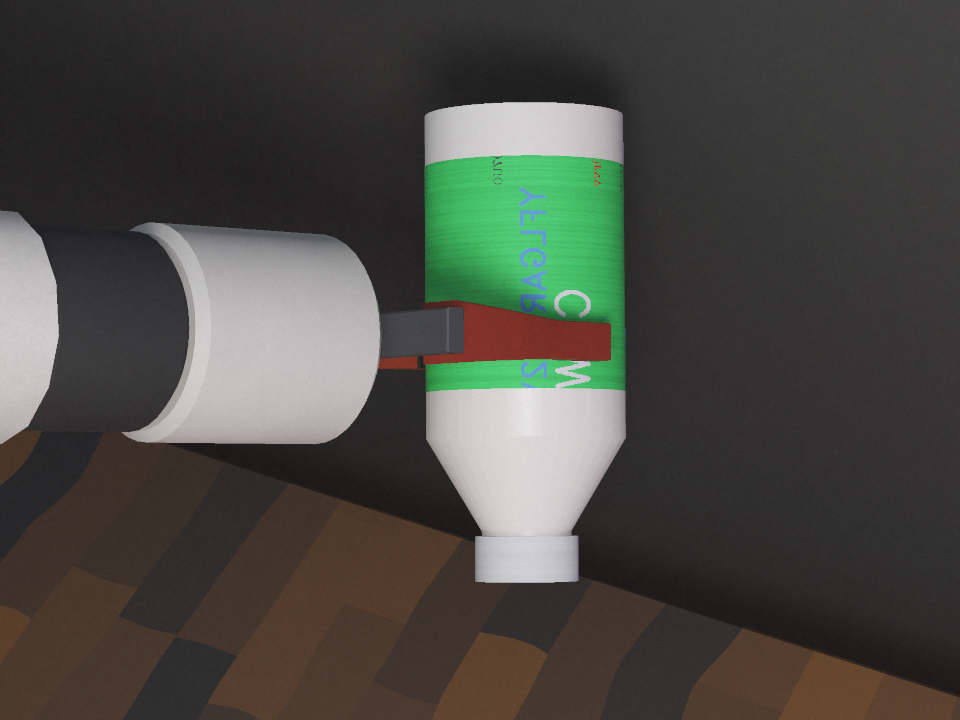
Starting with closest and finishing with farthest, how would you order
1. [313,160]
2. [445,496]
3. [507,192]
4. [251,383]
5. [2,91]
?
[251,383] < [507,192] < [313,160] < [2,91] < [445,496]

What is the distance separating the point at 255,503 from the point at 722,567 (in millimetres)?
178

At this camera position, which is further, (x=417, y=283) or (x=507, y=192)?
(x=417, y=283)

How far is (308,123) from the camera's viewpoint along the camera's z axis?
96.1 cm

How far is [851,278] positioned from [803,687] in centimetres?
15.4

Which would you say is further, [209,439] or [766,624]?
[766,624]

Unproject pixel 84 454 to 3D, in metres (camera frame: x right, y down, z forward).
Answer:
(-0.156, 0.037, 1.097)

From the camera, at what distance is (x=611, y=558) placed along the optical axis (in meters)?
1.090

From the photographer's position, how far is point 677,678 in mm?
955

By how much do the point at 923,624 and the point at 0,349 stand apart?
1.471ft

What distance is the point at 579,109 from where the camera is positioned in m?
0.789

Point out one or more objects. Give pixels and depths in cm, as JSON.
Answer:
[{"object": "bottle", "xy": [540, 257], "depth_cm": 78.3}]

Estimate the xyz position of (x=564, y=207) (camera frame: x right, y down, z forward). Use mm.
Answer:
(24, -43, 786)

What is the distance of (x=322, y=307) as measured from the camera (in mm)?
728

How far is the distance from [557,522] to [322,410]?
94 mm

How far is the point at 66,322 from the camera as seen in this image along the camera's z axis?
67.9 cm

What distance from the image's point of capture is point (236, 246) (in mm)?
722

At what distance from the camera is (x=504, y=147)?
785 mm
